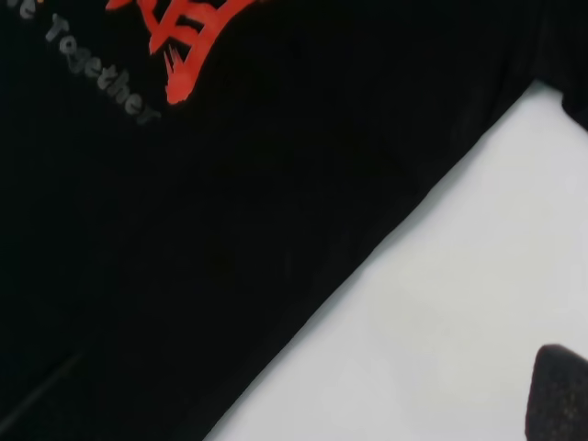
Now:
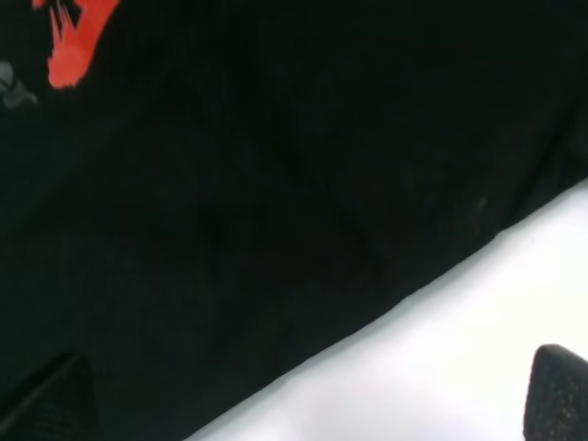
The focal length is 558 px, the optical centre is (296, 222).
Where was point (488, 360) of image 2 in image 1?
[465, 213]
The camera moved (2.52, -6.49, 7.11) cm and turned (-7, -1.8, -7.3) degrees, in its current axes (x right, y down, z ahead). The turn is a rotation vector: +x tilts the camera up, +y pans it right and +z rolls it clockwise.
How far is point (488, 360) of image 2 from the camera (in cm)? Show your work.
In image 1: (465, 213)
Lens distortion: small
Corrected for the turn = (465, 213) rotated by (7, 1.8, 7.3) degrees = (490, 167)
Parallax in y = 167 − 360 = -193 px
Pixels from centre = 167 − 222 = -55 px
Depth = (focal length × move down − pixels from centre × move ahead) ÷ parallax = (558 × (-6.49) − (-55) × 7.11) ÷ (-193) = (-3621.42 − (-391.05)) ÷ (-193) = -3230.37 ÷ (-193) = 16.7 cm
